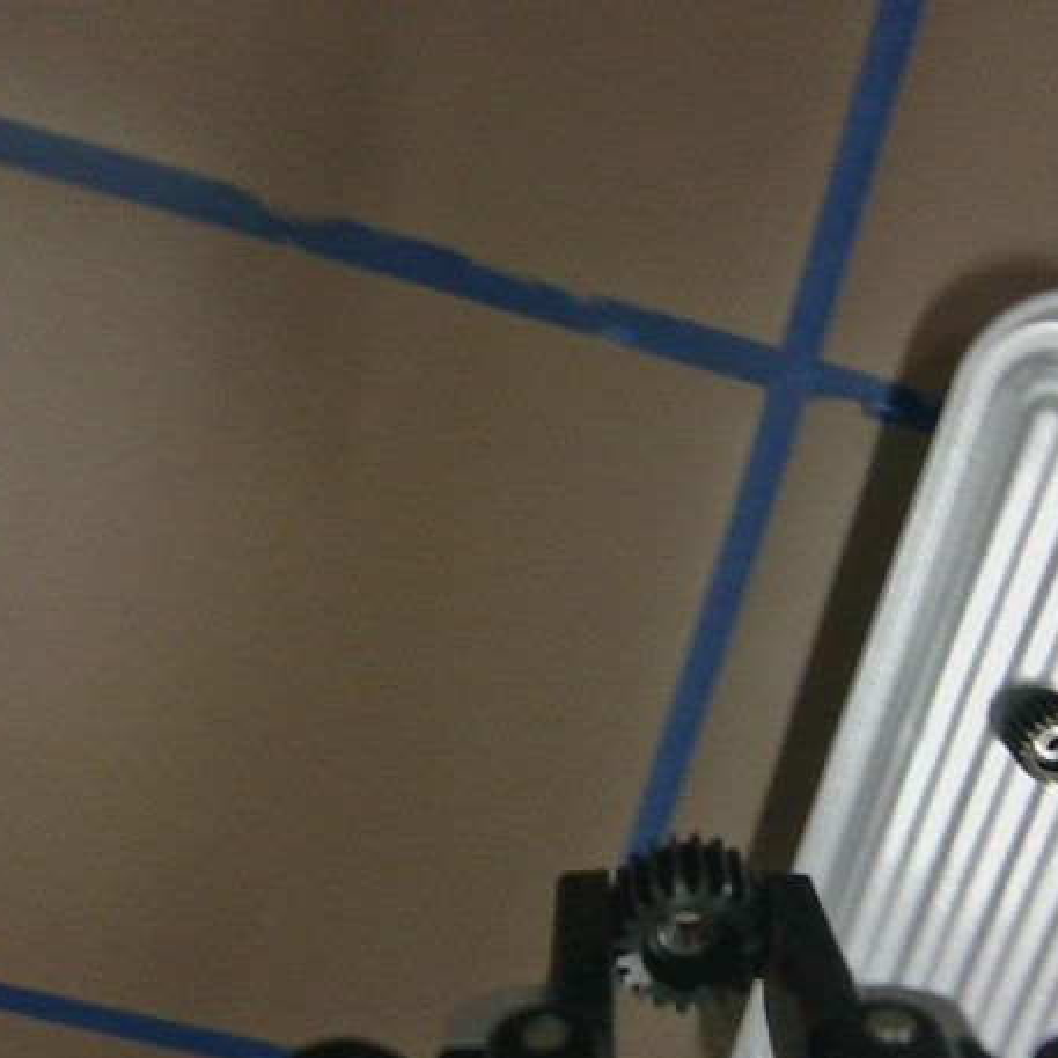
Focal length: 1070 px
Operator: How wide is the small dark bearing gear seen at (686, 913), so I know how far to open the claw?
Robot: The small dark bearing gear seen at (686, 913): about 0.7in.
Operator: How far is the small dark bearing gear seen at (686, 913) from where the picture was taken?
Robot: Somewhere near 5.6in.
